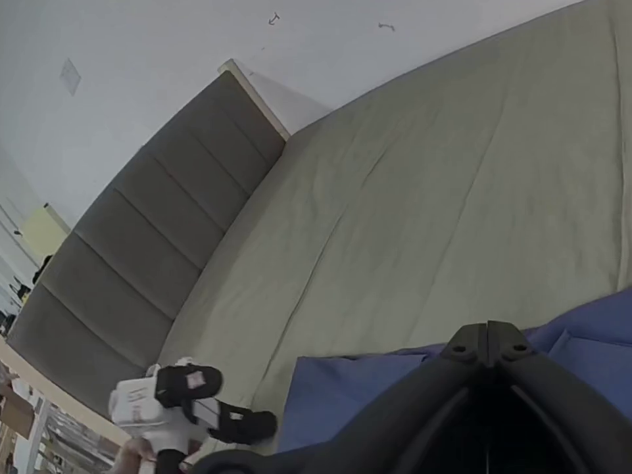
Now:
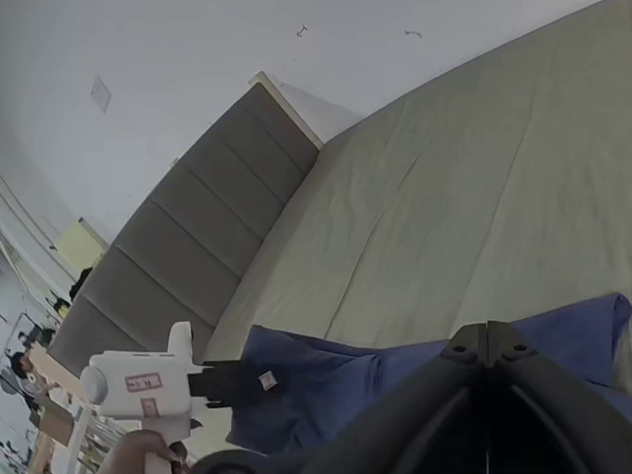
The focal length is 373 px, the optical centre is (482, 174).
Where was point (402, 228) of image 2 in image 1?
[366, 224]
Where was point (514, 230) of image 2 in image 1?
[480, 230]
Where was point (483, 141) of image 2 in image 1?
[452, 137]
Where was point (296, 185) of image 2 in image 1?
[261, 176]
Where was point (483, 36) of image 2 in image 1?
[458, 32]
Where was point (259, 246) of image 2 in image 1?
[221, 238]
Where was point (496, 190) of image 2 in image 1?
[463, 188]
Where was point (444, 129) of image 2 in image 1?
[413, 124]
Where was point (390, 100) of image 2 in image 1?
[360, 93]
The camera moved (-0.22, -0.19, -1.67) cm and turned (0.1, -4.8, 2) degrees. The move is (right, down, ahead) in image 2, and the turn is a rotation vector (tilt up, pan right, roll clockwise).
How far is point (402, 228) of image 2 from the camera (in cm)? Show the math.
In image 1: (366, 224)
Lens distortion: small
Corrected for the turn = (366, 224) rotated by (-0.1, 4.8, -2) degrees = (401, 227)
Parallax in x = 401 - 402 = -1 px, too small to triangulate
Estimated depth ~ 63.6 cm
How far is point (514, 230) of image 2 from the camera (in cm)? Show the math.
In image 1: (480, 230)
Lens distortion: small
Corrected for the turn = (480, 230) rotated by (-0.1, 4.8, -2) degrees = (513, 230)
Parallax in x = 513 - 514 = -1 px, too small to triangulate
Estimated depth ~ 48.8 cm
